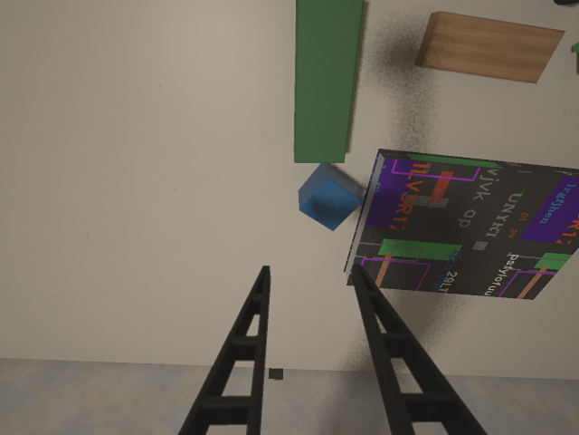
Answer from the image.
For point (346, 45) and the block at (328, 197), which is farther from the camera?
the block at (328, 197)
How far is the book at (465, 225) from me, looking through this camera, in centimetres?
29.5 centimetres
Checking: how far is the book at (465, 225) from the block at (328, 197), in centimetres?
16.0 centimetres
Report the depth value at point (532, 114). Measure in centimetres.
25.6 centimetres
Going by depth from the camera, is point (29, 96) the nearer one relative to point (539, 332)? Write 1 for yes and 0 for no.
1
